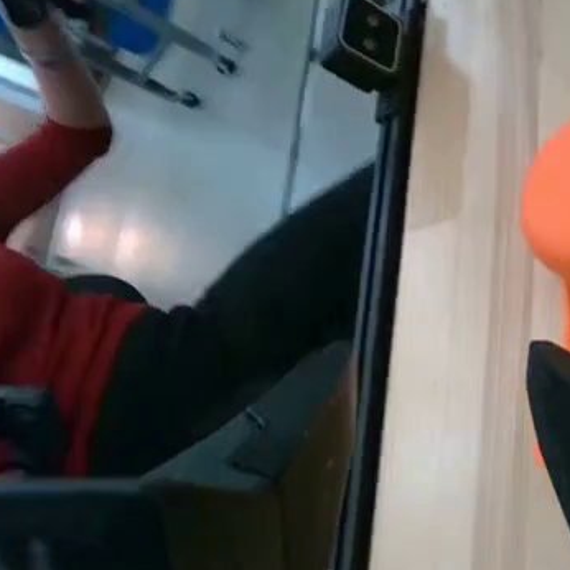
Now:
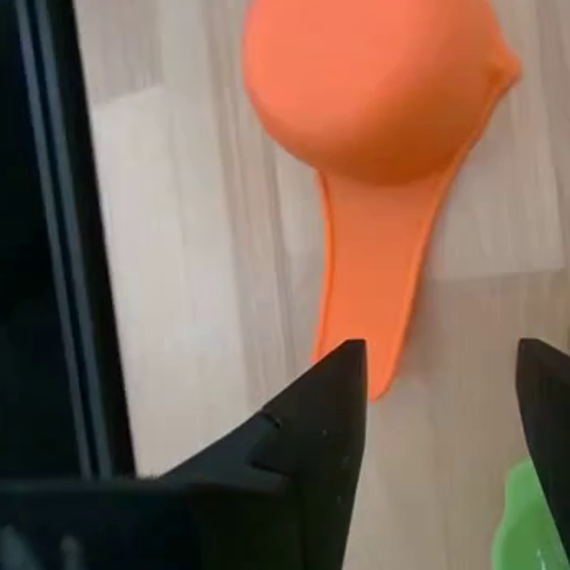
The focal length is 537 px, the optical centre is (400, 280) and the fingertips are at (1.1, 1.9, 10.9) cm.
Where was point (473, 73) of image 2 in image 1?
out of view
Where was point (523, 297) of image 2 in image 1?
out of view
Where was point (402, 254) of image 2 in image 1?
out of view
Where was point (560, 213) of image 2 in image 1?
out of view
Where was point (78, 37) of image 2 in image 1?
[407, 186]
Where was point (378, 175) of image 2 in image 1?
out of view
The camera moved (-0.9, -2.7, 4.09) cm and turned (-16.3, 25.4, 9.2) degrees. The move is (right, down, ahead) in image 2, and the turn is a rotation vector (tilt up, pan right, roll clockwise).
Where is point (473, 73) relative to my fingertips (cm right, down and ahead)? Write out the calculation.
Same point in image 1: out of view, so can't triangulate
Estimated depth ≈ 14.0 cm
Right of the camera = (x − centre x) × depth ÷ focal length = (473 − 400) × 14.0 ÷ 537 = 1.9 cm
Down from the camera = (y − centre y) × depth ÷ focal length = (73 − 280) × 14.0 ÷ 537 = -5.4 cm
Offset = (right, down, depth) − fingertips = (1.9, -5.4, 14.0) − (1.1, 1.9, 10.9) = (0.8, -7.3, 3.1) cm
Between the fingers? no
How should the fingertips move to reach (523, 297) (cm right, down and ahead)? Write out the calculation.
Same point in image 1: out of view, so can't triangulate
Estimated depth ≈ 15.6 cm
Right of the camera = (x − centre x) × depth ÷ focal length = (523 − 400) × 15.6 ÷ 537 = 3.6 cm
Down from the camera = (y − centre y) × depth ÷ focal length = (297 − 280) × 15.6 ÷ 537 = 0.5 cm
Offset = (right, down, depth) − fingertips = (3.6, 0.5, 15.6) − (1.1, 1.9, 10.9) = (2.5, -1.4, 4.7) cm
Between the fingers? no
